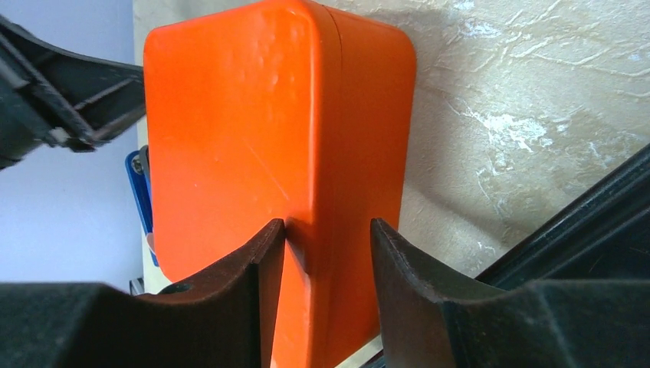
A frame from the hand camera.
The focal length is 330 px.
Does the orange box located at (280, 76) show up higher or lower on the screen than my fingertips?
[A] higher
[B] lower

[A]

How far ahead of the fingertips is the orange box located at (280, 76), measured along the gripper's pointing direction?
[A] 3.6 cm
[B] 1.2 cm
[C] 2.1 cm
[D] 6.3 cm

[A]

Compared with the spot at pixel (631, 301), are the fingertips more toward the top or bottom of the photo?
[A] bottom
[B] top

[B]

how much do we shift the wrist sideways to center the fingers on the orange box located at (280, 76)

left 1.8 cm

